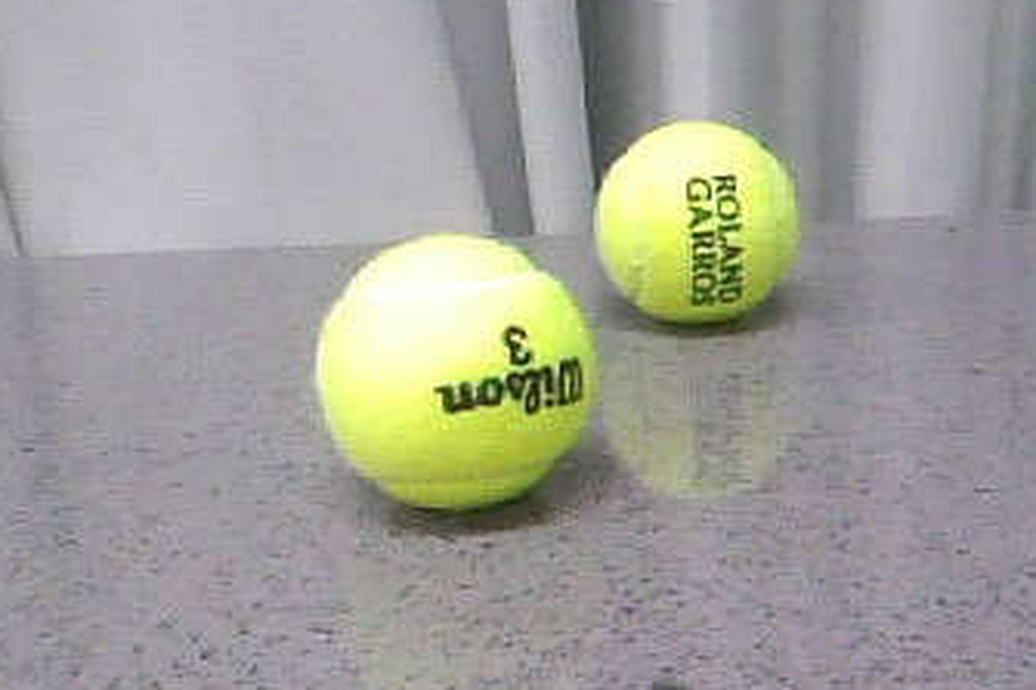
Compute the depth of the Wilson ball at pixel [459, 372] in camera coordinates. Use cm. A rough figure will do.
35 cm.
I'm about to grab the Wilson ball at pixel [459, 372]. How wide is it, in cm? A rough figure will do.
7 cm.
